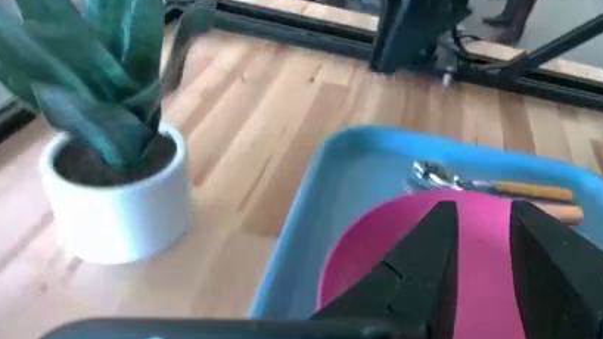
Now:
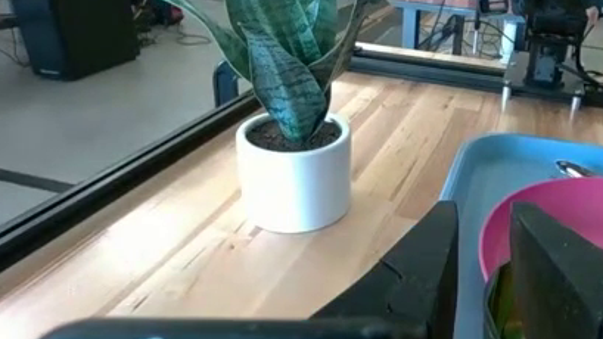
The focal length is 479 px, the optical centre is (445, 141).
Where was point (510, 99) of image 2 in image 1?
[381, 73]
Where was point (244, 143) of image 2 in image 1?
[51, 177]
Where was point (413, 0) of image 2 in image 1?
out of view
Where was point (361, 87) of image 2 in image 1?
[219, 52]
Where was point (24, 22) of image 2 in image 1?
out of view
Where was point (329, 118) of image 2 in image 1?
[162, 131]
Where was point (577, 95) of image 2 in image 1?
[448, 71]
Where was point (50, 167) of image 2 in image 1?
out of view
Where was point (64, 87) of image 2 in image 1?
out of view
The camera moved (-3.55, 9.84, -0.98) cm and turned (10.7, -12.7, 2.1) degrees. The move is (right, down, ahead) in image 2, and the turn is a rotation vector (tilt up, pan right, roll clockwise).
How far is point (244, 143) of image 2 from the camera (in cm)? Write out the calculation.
In image 1: (51, 177)
Lens distortion: small
Corrected for the turn = (51, 177) rotated by (-10.7, 12.7, -2.1) degrees = (198, 269)
Parallax in y = 269 − 143 = 126 px
Pixels from centre = 269 − 141 = 128 px
Depth = (focal length × move down − pixels from centre × move ahead) / parallax = (479 × 9.84 − 128 × (-0.98)) / 126 = (4713.36 − (-125.44)) / 126 = 4838.8 / 126 = 38.4 cm
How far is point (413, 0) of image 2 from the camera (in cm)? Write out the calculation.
In image 1: out of view, so can't triangulate
Estimated depth ≈ 182.6 cm
